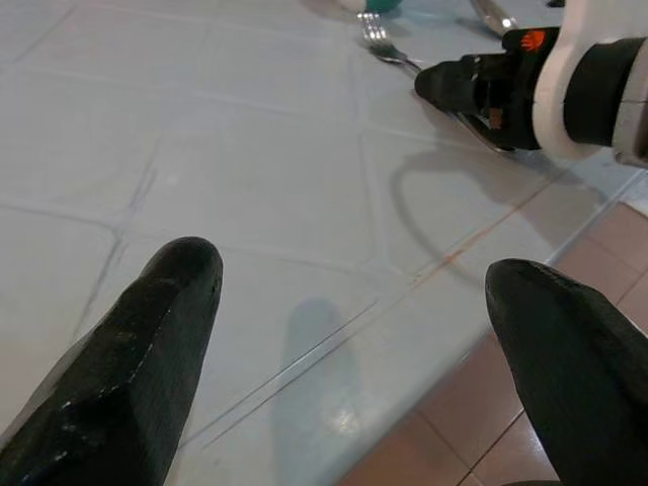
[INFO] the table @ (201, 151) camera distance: 21.6 centimeters
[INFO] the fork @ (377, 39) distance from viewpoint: 33.2 centimeters
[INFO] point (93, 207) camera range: 18.3 centimeters
